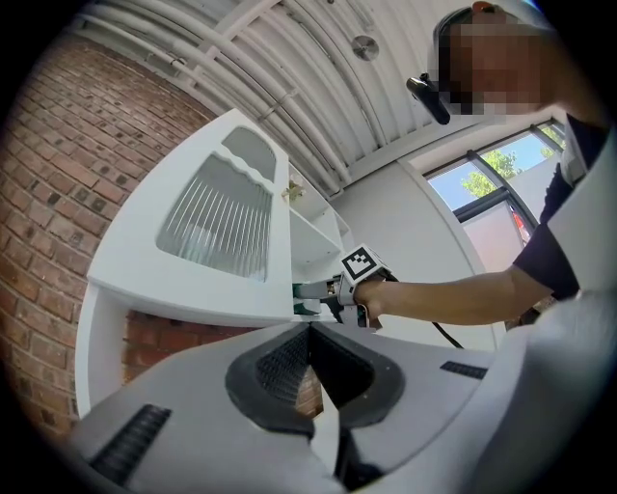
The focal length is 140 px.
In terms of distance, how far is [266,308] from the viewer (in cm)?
22.5

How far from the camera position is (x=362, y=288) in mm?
237

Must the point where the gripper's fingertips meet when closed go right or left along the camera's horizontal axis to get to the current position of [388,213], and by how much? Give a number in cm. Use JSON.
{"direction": "right", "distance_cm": 82.6}

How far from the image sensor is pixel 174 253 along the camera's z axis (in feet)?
0.493

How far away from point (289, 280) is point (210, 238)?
0.551 ft

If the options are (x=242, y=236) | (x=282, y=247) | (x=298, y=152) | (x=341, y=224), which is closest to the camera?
(x=242, y=236)

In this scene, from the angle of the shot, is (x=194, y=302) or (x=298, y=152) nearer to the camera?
(x=194, y=302)

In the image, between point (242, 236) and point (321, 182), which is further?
point (321, 182)

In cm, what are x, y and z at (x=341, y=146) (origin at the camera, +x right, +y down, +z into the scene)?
(40.9, -128.1, 162.0)

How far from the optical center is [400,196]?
1.397m

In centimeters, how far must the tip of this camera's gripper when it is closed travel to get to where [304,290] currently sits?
20.6

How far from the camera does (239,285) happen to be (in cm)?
20.7

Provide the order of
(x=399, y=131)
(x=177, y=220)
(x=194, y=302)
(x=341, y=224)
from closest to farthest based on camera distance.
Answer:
(x=194, y=302) < (x=177, y=220) < (x=341, y=224) < (x=399, y=131)

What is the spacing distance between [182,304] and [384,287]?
0.949ft

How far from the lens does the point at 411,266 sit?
3.642 feet

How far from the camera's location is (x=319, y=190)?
1656mm

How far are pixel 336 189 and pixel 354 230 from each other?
52.8 cm

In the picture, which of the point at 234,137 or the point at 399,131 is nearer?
the point at 234,137

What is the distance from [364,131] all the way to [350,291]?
2039 millimetres

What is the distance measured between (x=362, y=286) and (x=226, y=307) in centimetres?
21.6

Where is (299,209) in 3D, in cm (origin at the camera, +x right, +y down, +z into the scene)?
(-6.6, -23.6, 91.7)

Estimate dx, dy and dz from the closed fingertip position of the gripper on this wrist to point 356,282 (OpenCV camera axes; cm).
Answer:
(7.1, 0.7, 12.8)

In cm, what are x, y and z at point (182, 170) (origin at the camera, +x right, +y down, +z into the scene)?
(-21.7, -13.1, 18.5)

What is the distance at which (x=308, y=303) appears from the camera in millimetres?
316

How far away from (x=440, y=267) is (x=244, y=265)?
1400 mm

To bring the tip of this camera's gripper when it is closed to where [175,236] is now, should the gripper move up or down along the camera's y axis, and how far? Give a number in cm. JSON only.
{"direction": "up", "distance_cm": 6.7}

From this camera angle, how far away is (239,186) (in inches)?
12.03
